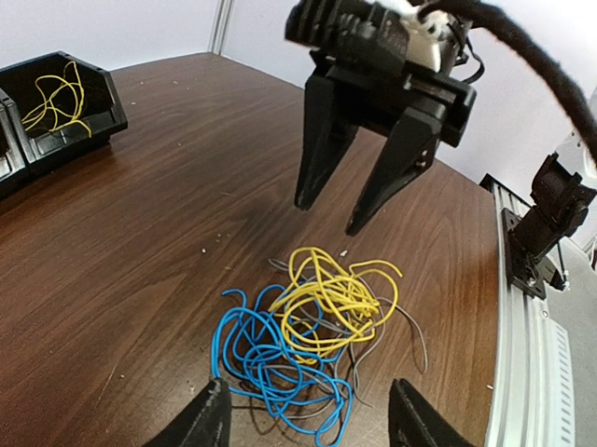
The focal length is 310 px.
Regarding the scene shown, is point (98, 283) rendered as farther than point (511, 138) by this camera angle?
No

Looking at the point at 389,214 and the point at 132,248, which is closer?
the point at 132,248

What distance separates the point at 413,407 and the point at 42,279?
0.799 ft

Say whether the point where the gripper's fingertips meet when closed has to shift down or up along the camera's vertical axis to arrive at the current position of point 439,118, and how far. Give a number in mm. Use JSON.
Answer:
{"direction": "up", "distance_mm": 112}

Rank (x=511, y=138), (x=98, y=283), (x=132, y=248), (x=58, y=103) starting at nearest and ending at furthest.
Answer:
(x=98, y=283) < (x=132, y=248) < (x=58, y=103) < (x=511, y=138)

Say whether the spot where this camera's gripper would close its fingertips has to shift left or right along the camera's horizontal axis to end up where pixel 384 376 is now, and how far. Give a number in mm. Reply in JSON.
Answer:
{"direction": "right", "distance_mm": 56}

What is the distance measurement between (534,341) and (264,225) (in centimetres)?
32.1

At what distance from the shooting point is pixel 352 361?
8.30 inches

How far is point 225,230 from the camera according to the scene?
0.26 m

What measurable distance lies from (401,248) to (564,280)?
32.2cm

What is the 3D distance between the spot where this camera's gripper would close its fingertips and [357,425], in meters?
0.12

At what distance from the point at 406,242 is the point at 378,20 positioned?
0.28 metres

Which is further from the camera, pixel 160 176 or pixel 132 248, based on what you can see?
pixel 160 176

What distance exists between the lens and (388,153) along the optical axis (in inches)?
6.20

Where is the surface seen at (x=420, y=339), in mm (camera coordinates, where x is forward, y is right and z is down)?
(241, 95, 89)

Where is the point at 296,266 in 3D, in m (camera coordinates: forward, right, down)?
(0.260, -0.009, 0.028)

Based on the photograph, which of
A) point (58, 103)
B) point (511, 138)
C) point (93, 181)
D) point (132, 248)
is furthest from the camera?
point (511, 138)

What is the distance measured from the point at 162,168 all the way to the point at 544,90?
0.64m

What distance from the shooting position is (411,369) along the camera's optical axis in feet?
0.72

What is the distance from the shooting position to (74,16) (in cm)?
33.2

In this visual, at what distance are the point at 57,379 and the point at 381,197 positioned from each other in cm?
22.3

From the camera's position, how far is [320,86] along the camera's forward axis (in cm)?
16.4

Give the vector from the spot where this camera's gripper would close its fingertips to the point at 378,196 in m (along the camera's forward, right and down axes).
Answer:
(0.072, 0.038, -0.073)

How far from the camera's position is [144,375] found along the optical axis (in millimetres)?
159

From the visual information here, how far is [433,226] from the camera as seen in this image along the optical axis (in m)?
0.37

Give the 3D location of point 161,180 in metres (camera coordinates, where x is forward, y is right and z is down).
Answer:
(0.284, -0.143, -0.052)

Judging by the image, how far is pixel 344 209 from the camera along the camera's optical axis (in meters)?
0.34
